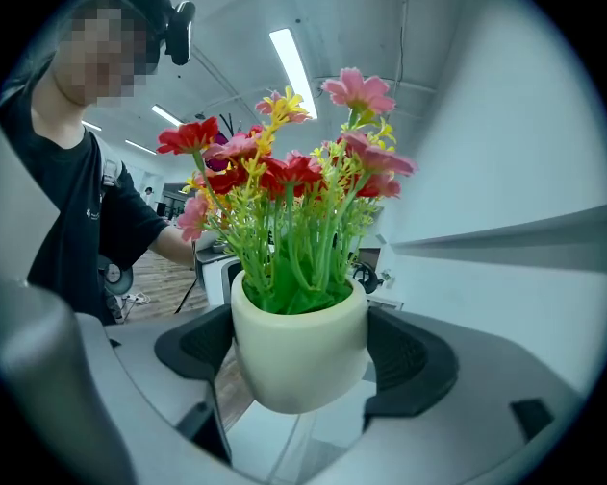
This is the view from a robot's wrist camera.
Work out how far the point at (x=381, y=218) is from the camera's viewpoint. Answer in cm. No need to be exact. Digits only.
251
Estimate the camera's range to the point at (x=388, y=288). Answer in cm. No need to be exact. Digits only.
225
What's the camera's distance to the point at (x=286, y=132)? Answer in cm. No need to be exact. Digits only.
276
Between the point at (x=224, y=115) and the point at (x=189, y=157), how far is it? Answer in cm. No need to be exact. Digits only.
229
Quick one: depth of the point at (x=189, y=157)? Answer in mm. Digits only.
3530
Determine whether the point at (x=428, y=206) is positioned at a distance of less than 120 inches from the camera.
yep
